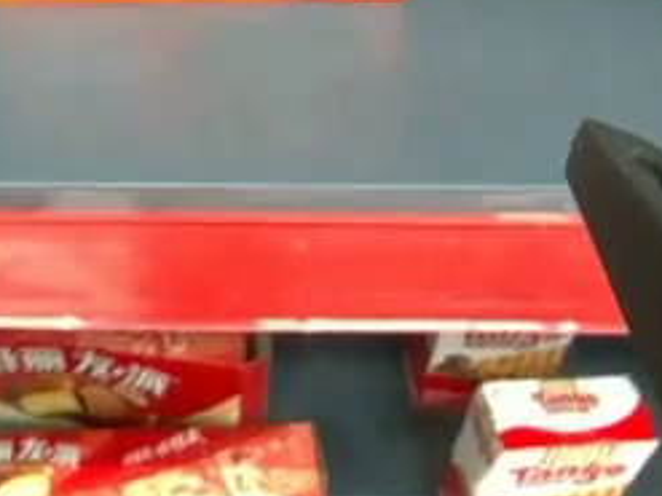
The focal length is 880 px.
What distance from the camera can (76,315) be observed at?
0.282 m

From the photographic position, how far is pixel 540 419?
0.567 m

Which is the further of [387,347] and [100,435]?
[387,347]

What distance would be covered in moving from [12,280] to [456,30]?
0.195 metres

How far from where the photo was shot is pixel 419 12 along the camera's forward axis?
35.9 cm

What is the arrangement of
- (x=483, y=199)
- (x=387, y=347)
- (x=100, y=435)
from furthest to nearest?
(x=387, y=347)
(x=100, y=435)
(x=483, y=199)

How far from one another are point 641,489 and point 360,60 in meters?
0.484

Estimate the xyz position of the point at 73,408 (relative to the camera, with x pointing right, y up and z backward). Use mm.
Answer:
(-181, -113, -608)

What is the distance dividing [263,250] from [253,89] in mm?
69

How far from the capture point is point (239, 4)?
0.354 meters

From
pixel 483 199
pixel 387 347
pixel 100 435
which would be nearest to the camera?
pixel 483 199

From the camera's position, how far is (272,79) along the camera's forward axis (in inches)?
12.60

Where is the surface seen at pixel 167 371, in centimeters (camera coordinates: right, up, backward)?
(-10.8, -8.0, -57.4)

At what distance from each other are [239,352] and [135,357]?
6.8 centimetres

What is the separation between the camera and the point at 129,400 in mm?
596

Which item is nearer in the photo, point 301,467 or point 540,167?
point 540,167

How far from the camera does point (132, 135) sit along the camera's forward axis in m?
0.292

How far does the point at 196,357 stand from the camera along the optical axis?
1.852 ft

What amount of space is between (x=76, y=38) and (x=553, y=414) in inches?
14.93

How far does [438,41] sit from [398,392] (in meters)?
0.410

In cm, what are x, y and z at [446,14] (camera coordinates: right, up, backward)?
(4.5, 9.4, -35.9)

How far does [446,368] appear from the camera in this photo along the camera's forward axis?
2.254 feet
